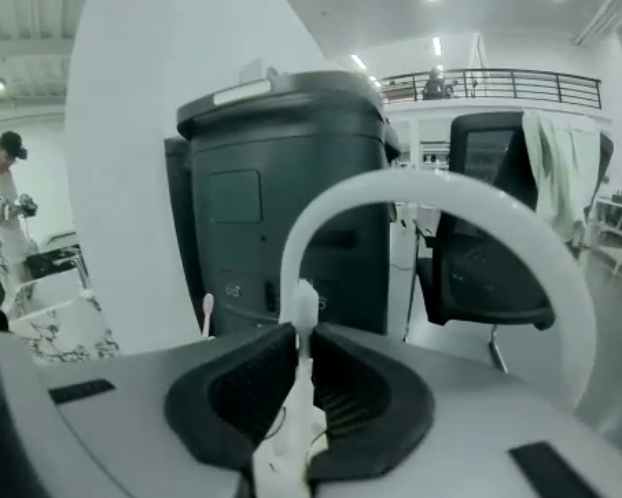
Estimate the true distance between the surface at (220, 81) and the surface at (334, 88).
Approximately 152.5 centimetres.

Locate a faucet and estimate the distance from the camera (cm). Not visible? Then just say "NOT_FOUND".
(420, 196), 10.0 centimetres

